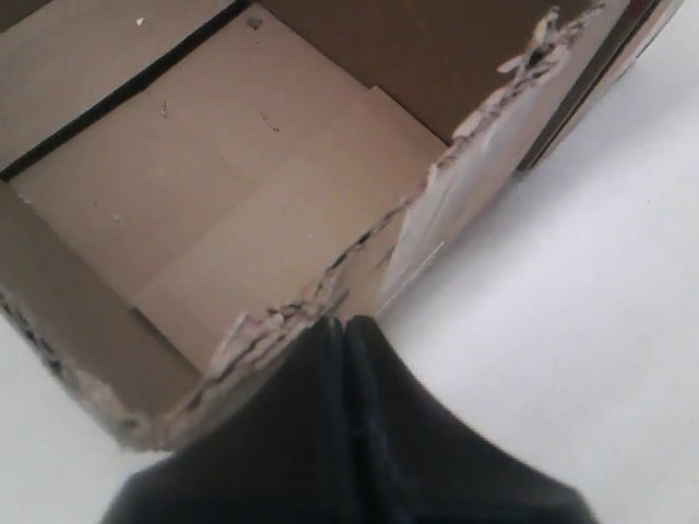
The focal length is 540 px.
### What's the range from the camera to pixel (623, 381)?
Roughly 27.5 centimetres.

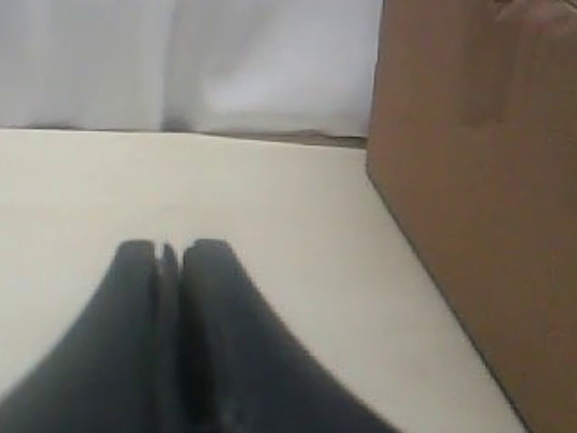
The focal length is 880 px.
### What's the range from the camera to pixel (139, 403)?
Roughly 7.7 centimetres.

